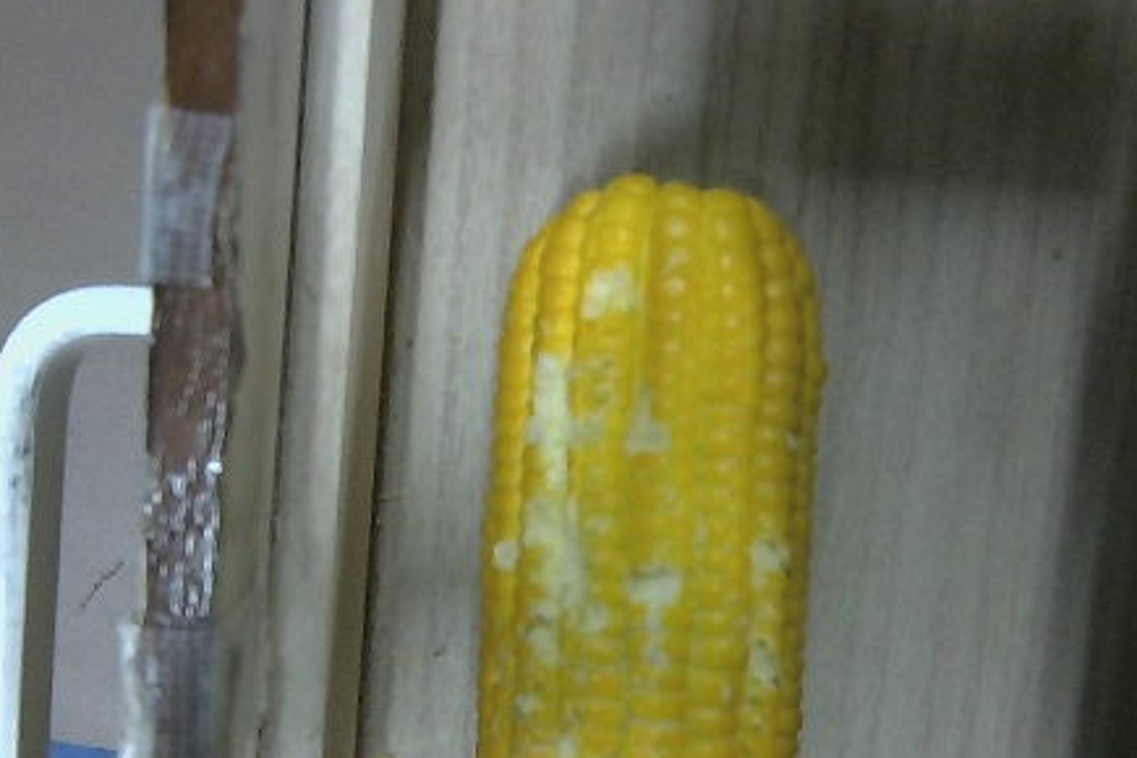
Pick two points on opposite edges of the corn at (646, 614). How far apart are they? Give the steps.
Physical size ≈ 4.7 cm
Endpoints: (488, 604), (801, 625)
Apparent size = √((801 - 488)² + (625 - 604)²) = 314 px
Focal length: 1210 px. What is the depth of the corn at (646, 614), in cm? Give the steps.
Depth = focal length · physical size / apparent size = 1210 · 4.7 / 314 = 18.1 cm
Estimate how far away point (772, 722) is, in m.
0.178
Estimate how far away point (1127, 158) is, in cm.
22.1
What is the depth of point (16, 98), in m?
0.320
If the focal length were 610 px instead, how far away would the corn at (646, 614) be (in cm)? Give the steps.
Depth = focal length · physical size / apparent size = 610 · 4.7 / 314 = 9.1 cm
